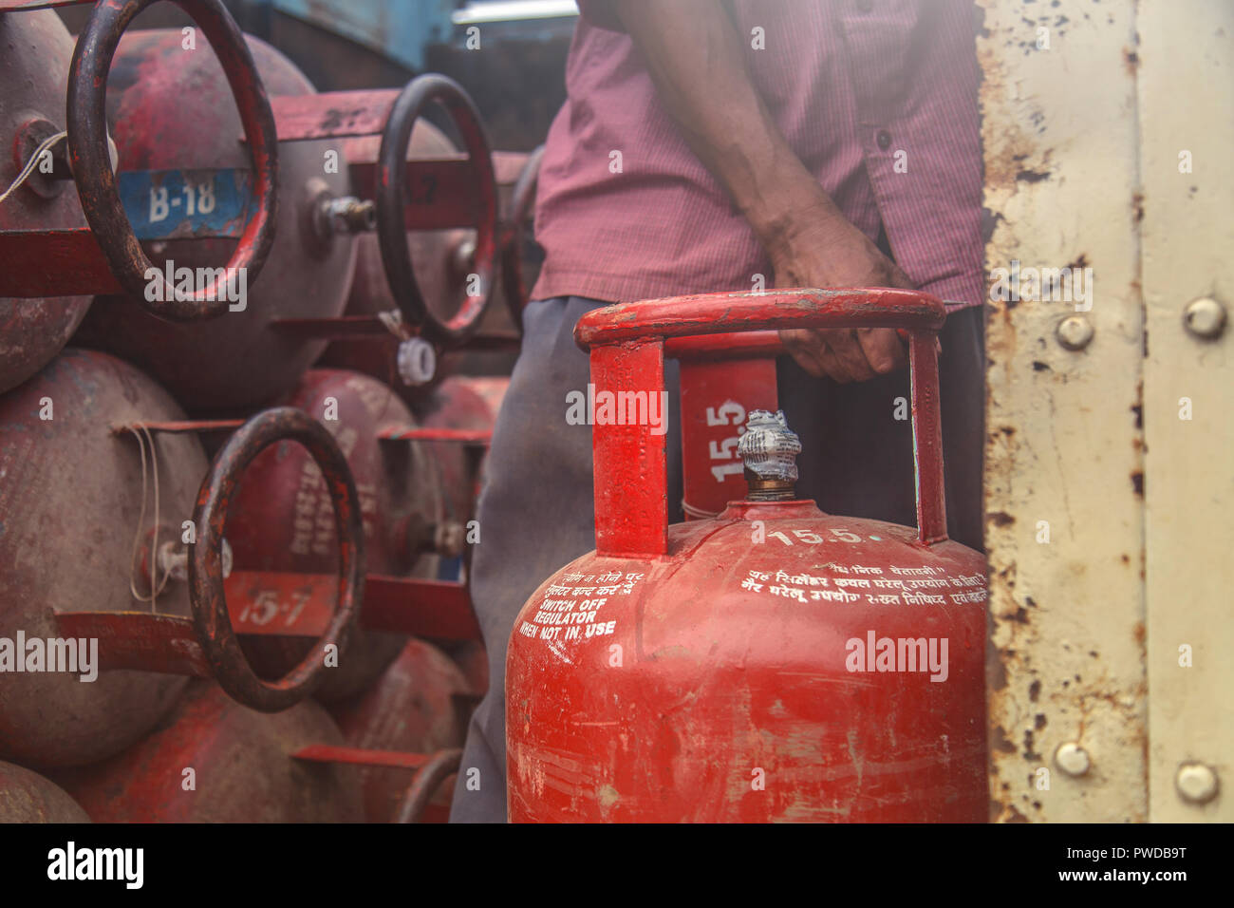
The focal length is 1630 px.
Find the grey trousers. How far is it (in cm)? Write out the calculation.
Position in the image: (566, 508)
Edge pixels: (473, 563), (983, 360)
Size in the image = √((983 − 473)² + (563 − 360)²) = 549 px
True size ≈ 45.1 cm
Depth = focal length × true size ÷ size in the image = 1630 × 45.1 ÷ 549 = 133.9 cm
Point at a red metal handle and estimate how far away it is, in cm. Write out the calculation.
Position in the image: (722, 314)
Edge pixels: (592, 428), (933, 348)
Size in the image = √((933 − 592)² + (428 − 348)²) = 350 px
True size ≈ 23.0 cm
Depth = focal length × true size ÷ size in the image = 1630 × 23.0 ÷ 350 = 107.1 cm
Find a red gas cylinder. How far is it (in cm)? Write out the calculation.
Position in the image: (751, 616)
Edge pixels: (739, 821), (769, 294)
Size in the image = √((769 − 739)² + (821 − 294)²) = 528 px
True size ≈ 32.6 cm
Depth = focal length × true size ÷ size in the image = 1630 × 32.6 ÷ 528 = 100.6 cm
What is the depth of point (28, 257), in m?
1.153
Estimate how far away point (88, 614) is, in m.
1.295
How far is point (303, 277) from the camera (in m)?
1.621
